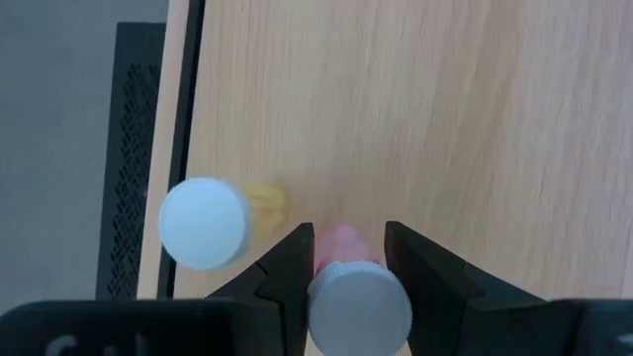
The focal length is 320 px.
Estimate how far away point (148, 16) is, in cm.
112.5
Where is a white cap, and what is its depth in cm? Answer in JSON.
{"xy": [359, 312], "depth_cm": 7.9}
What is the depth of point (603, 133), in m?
0.133
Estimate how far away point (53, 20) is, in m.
1.177
